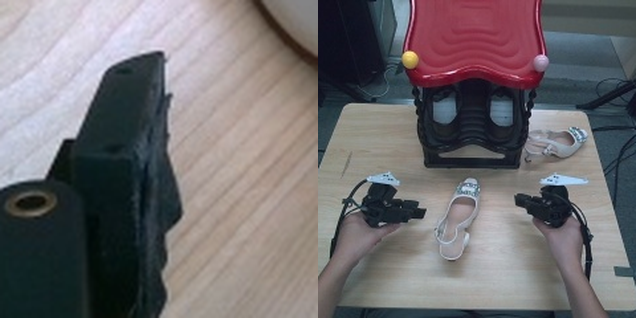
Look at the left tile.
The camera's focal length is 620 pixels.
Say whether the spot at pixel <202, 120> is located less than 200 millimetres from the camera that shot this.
Yes
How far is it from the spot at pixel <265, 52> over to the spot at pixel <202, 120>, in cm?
approx 3.1 centimetres
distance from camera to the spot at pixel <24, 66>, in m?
Estimated at 0.150 metres.
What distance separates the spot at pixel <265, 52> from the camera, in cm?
Around 17.4 centimetres.
